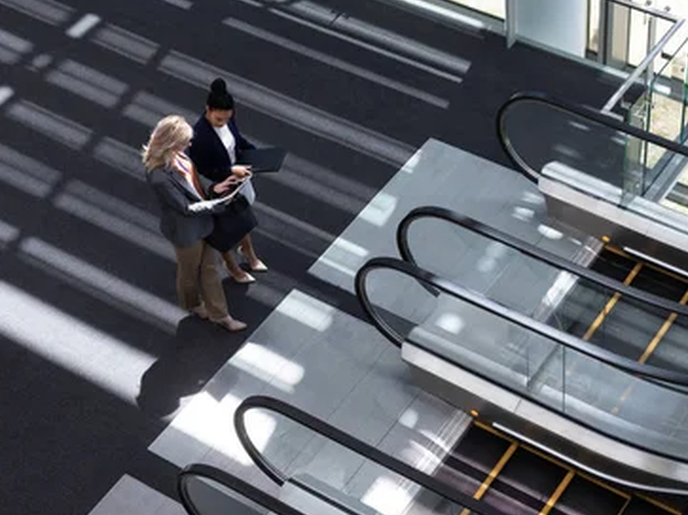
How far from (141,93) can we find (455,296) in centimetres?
376

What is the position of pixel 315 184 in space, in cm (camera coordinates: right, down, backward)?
(-19, -50, -996)

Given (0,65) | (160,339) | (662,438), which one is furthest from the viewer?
(0,65)

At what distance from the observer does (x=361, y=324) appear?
9099mm

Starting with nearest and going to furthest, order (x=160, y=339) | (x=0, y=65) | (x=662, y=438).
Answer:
(x=662, y=438) < (x=160, y=339) < (x=0, y=65)

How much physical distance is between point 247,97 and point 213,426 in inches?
115

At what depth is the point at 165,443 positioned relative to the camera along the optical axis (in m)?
8.56

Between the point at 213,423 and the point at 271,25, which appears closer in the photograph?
the point at 213,423

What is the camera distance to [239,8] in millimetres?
11347

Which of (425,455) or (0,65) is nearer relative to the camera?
(425,455)

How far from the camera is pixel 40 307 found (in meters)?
9.37

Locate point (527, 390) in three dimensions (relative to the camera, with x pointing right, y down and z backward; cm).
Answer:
(104, 75, -815)

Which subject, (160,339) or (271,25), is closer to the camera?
(160,339)

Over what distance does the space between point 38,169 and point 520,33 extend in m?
3.64

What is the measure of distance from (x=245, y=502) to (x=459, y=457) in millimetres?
1507

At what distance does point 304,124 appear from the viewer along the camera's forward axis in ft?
34.0

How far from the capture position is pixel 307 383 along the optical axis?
346 inches

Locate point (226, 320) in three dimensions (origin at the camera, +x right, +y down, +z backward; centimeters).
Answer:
(-73, 39, -904)

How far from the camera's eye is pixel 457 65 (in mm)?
10684

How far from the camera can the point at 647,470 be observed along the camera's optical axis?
305 inches

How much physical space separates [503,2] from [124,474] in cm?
459

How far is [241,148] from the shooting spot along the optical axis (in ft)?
28.2

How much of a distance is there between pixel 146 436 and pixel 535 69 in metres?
4.05
